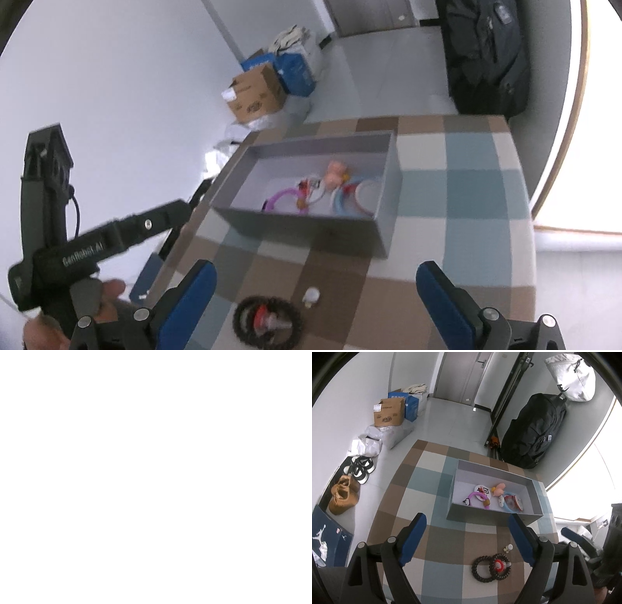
Q: Depth of the checkered table seen at <420, 491> from the viewer? Tell me briefly.
A: Estimated at 226 millimetres.
Q: Depth of the small white earring seen at <507, 547> from the viewer? Tell me briefly.
A: Estimated at 194 millimetres.
Q: Depth of the black suitcase seen at <534, 429> from the viewer? Tell me briefly.
A: Estimated at 411 millimetres.
Q: Depth of the grey open box seen at <494, 515> from the viewer? Tell me briefly.
A: Estimated at 187 millimetres.
Q: Depth of the red charm seen at <499, 564> from the viewer? Tell me briefly.
A: Estimated at 159 millimetres.
Q: Depth of the spot at pixel <384, 447> from the viewer? Tell me briefly.
A: Estimated at 803 millimetres.
Q: Quick one: the spot at pixel <380, 552> or the spot at pixel <474, 511>, which is farther out from the camera? Tell me briefly.
A: Looks like the spot at pixel <474, 511>.
Q: Which is at a greater distance from the camera, the spot at pixel <525, 402> or the spot at pixel <471, 562>? Answer in a sentence.
A: The spot at pixel <525, 402> is further.
